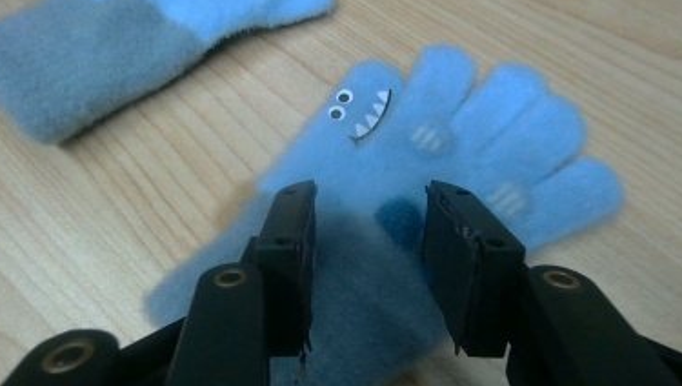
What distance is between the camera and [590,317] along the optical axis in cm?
5.9

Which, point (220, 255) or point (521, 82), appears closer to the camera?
point (220, 255)

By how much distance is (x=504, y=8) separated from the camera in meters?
0.153

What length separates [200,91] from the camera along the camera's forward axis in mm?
140

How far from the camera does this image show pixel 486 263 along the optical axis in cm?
6.9

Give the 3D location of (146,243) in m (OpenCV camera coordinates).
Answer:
(-0.059, 0.015, 0.119)

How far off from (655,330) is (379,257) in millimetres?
80

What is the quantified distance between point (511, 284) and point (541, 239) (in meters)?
0.054

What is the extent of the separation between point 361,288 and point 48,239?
0.325 ft

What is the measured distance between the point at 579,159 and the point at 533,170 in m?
0.016

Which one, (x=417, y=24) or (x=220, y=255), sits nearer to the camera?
(x=220, y=255)

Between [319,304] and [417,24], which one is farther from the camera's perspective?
[417,24]

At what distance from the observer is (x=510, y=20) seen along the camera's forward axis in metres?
0.150

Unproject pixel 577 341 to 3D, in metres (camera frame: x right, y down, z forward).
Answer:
(0.032, 0.020, 0.054)

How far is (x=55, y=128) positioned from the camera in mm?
122

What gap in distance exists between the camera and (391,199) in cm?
10.5

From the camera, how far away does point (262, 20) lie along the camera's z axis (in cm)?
14.2

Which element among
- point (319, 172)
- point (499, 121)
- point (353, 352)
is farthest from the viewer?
point (499, 121)

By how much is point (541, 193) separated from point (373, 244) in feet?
0.193

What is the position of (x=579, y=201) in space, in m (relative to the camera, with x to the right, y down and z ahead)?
(0.072, 0.002, 0.120)

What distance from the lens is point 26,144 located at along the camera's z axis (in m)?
0.133

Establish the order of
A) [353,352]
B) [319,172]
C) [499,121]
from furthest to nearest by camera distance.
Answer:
1. [499,121]
2. [319,172]
3. [353,352]
